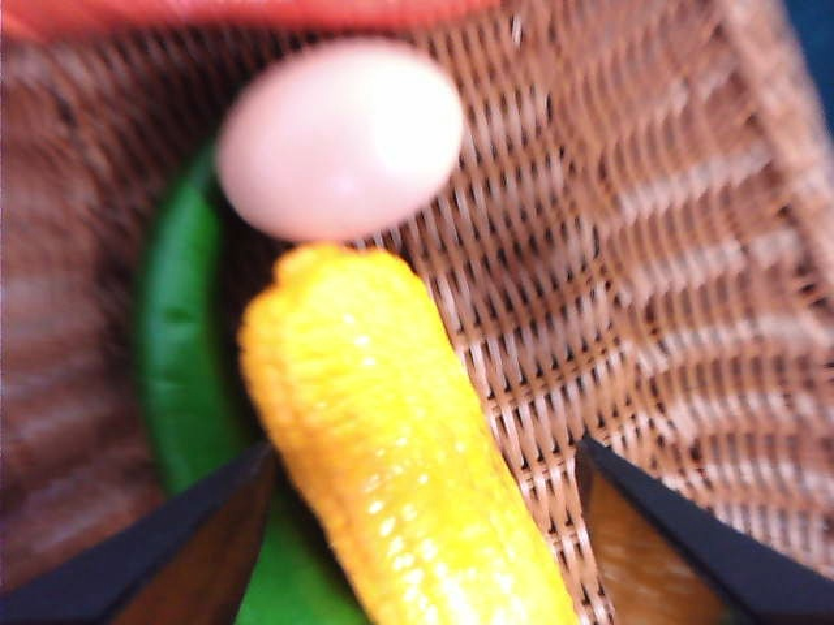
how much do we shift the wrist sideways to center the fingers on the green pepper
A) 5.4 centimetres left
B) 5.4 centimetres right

A) 5.4 centimetres left

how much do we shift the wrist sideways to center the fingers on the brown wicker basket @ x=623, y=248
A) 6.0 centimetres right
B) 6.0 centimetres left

A) 6.0 centimetres right

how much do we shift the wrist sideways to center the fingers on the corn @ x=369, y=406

1.4 centimetres left

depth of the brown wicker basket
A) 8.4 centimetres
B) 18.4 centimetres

B) 18.4 centimetres

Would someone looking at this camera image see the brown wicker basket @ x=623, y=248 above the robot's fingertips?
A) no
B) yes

B) yes

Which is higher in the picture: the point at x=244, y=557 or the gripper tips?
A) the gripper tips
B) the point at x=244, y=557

A) the gripper tips

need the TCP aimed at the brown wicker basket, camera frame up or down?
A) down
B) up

B) up

